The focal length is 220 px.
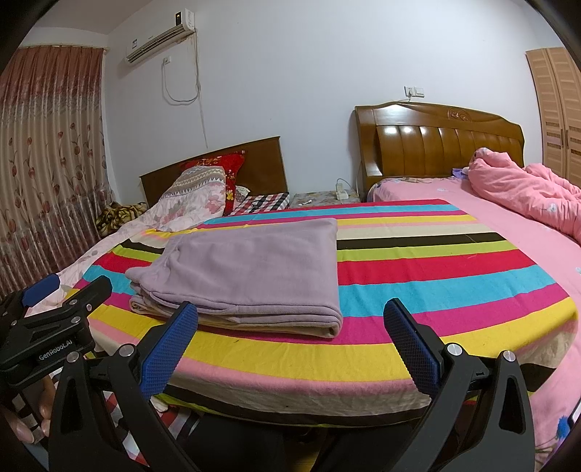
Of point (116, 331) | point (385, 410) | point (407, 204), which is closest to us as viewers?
point (385, 410)

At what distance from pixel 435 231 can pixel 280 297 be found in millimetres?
383

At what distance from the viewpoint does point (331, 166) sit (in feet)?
5.618

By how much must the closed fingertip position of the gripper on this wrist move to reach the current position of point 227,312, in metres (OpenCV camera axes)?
(-0.072, 0.041, 0.099)

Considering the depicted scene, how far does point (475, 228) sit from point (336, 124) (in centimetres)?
146.3

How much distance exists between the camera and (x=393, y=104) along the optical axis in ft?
4.494

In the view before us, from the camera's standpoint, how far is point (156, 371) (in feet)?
0.207

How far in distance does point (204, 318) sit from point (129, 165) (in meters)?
2.560

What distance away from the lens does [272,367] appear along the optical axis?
0.198m

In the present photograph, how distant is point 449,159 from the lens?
133.9 cm

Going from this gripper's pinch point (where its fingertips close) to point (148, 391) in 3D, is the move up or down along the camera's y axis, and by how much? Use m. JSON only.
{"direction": "down", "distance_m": 0.017}

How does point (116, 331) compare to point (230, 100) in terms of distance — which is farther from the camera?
point (230, 100)

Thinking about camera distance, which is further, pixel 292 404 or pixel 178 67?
pixel 178 67

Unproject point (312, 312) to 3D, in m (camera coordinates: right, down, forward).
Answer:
(0.020, 0.071, 0.218)

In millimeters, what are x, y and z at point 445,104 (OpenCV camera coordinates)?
(1296, -1161, 1304)

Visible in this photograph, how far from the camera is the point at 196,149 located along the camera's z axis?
1.777m

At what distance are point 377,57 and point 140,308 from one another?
2078mm

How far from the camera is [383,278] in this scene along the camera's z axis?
0.309 m

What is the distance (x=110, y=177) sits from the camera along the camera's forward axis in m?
1.911

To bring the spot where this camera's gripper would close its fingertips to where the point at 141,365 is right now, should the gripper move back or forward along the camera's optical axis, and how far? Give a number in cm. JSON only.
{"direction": "back", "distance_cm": 7.2}

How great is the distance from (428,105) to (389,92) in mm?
337

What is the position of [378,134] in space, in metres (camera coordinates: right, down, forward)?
(0.623, -0.779, 1.417)

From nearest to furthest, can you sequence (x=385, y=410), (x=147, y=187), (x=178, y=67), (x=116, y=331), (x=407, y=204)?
1. (x=385, y=410)
2. (x=116, y=331)
3. (x=407, y=204)
4. (x=178, y=67)
5. (x=147, y=187)

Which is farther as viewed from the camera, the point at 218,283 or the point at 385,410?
the point at 218,283

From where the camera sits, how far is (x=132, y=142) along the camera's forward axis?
1.793m

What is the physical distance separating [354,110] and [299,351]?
5.695 feet

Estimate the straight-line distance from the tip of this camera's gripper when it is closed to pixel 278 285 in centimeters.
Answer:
12.8
